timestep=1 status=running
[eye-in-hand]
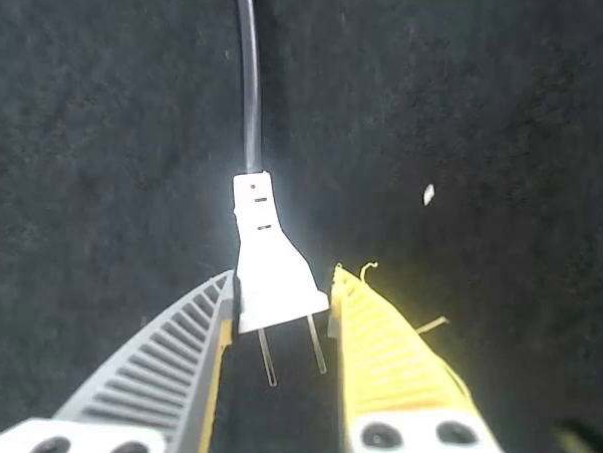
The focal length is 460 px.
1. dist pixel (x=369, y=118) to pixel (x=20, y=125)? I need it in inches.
3.7
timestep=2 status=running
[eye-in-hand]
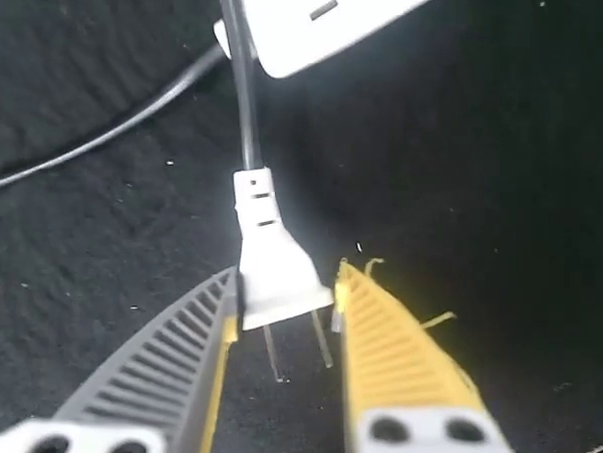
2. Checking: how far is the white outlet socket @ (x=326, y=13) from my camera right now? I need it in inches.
4.2
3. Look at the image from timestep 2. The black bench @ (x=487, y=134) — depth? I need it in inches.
5.3
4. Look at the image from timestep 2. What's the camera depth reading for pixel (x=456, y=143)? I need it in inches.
5.3
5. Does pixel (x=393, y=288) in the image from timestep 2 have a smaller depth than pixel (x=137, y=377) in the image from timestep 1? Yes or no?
No.
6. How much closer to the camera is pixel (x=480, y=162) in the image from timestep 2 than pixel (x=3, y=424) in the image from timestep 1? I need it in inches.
0.9
